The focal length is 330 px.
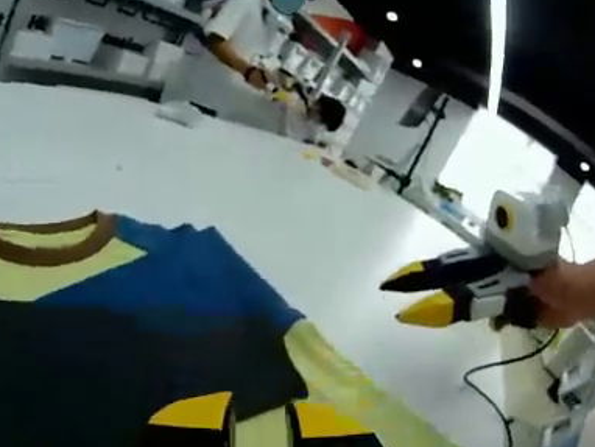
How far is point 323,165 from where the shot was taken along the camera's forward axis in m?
1.343

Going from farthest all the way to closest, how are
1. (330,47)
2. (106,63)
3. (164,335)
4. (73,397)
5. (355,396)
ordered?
(330,47) → (106,63) → (355,396) → (164,335) → (73,397)

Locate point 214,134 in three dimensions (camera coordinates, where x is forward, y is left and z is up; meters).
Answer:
(0.914, 0.236, 0.260)

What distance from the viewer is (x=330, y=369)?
0.850ft

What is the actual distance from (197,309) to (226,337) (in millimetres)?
34

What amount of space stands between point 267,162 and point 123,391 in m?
0.777

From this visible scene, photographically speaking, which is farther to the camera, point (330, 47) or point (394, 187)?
point (330, 47)

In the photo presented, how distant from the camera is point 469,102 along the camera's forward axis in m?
4.737

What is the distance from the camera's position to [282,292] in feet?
1.109

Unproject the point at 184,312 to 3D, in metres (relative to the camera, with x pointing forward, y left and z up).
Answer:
(0.235, 0.085, -0.067)

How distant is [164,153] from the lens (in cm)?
56.1

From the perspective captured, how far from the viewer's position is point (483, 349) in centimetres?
46.9

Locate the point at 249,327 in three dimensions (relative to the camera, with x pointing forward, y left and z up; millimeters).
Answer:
(256, 38, -84)

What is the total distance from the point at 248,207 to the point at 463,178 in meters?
5.245

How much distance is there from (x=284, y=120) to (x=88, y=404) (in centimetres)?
169.5

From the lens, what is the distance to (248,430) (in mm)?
171

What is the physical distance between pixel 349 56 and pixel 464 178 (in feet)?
9.052

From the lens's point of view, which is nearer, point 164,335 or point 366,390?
point 164,335

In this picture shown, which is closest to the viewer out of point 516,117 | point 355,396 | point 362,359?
point 355,396

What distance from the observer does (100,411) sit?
0.426 feet

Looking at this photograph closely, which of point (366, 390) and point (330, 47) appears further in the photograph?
point (330, 47)

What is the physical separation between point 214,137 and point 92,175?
536 mm

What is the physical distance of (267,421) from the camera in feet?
0.603
